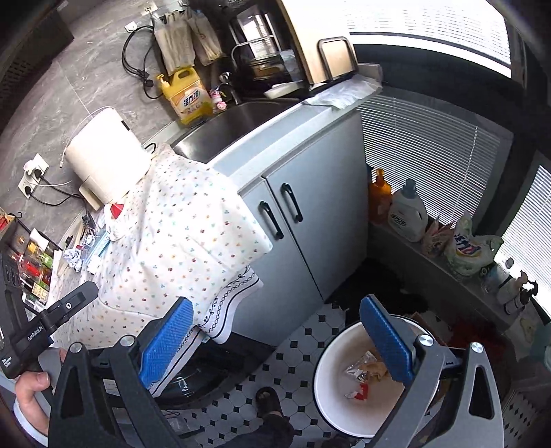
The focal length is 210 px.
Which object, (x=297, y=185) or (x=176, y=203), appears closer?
(x=176, y=203)

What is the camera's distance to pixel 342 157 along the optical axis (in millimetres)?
502

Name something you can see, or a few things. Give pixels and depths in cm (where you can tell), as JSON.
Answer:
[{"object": "white bin", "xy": [322, 372], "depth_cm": 32.8}, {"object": "clear wrapper", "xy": [360, 372]}, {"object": "cabinet", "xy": [310, 214], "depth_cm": 54.7}]

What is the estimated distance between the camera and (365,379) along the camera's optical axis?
1.442ft

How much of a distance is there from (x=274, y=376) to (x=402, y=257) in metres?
0.844

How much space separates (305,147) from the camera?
41.8 centimetres

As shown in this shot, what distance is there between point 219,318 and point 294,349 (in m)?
0.690

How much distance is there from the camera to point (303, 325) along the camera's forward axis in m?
1.043

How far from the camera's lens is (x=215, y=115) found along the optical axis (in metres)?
0.635

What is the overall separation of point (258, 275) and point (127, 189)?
0.460m

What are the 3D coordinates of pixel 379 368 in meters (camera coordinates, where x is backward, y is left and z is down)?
(-0.438, -0.280, 0.356)

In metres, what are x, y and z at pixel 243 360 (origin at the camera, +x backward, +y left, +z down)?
(-0.804, 0.139, 0.540)

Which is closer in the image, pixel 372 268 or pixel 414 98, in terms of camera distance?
pixel 414 98

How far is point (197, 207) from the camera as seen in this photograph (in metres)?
0.326

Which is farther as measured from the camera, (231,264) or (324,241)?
(324,241)

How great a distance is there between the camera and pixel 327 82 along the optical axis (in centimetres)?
40.8

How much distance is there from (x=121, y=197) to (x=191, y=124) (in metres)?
0.352

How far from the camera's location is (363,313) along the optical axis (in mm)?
101
